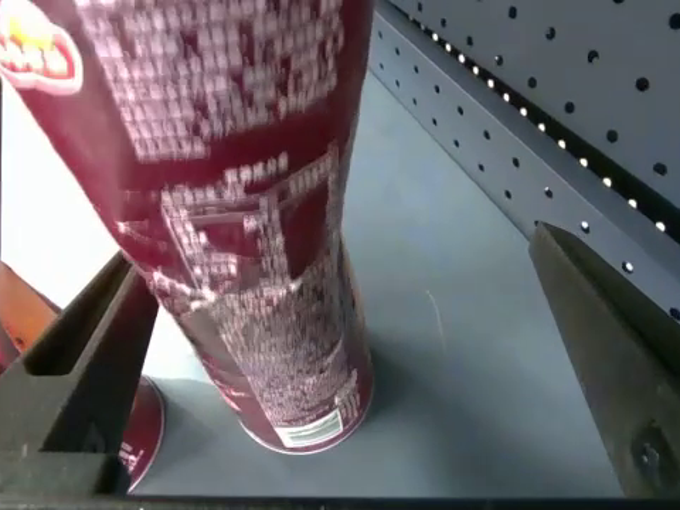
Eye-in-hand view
Let me know the depth of the surface at column 624, row 434. Use cm. Digits only.
Answer: 8.7
Compare the depth of the surface at column 636, row 458 and the surface at column 106, row 479. Which is farther?
Answer: surface at column 636, row 458
Given the surface at column 609, row 319 and the surface at column 529, row 88, return the one closer to the camera.
Answer: surface at column 609, row 319
If I'm looking through this camera, how far away is the surface at column 9, row 394? Use cm. Digits only.
Answer: 7.0
Compute the depth of the surface at column 468, row 353 in camera coordinates. Use cm. Digits only.
Answer: 23.2
